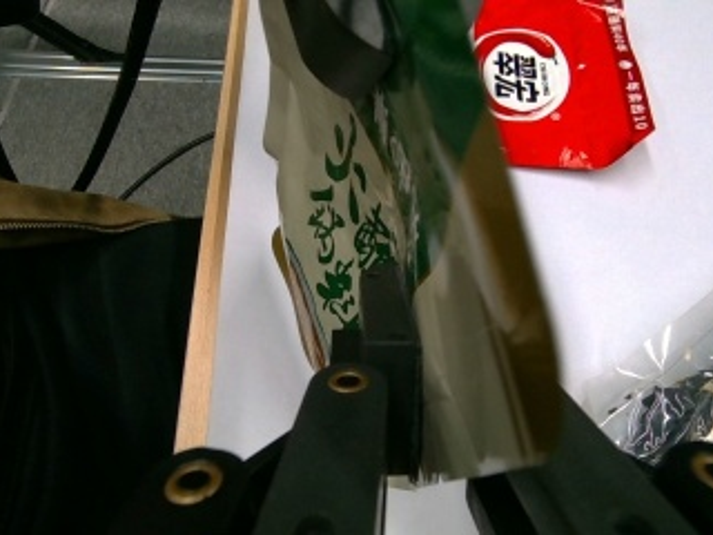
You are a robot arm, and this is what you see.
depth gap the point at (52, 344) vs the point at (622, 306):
50 mm
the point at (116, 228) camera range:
366 mm
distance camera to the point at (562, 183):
278 mm
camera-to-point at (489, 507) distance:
67 mm
